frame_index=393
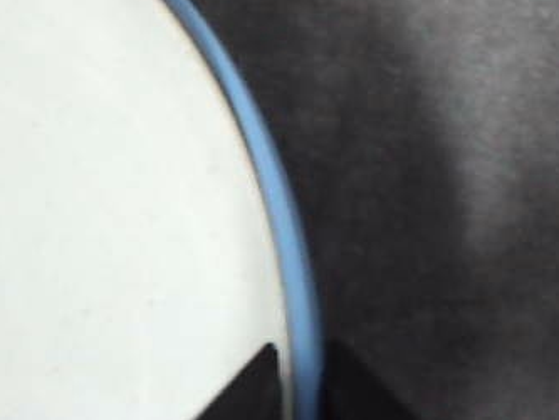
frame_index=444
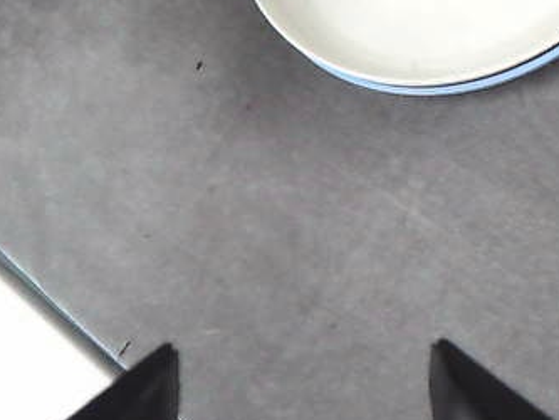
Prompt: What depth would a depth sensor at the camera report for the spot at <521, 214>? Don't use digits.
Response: thirty-three centimetres

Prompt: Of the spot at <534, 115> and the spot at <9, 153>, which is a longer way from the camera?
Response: the spot at <9, 153>

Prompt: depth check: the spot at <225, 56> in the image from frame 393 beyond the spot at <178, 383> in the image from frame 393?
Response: no

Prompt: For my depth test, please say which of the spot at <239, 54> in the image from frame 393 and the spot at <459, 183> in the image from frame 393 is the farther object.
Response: the spot at <239, 54> in the image from frame 393

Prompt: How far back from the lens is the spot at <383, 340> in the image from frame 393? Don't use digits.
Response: fifteen centimetres

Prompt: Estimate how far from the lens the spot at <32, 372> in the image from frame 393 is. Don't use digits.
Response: sixteen centimetres

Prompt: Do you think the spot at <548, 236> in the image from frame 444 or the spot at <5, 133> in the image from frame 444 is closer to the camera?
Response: the spot at <548, 236> in the image from frame 444

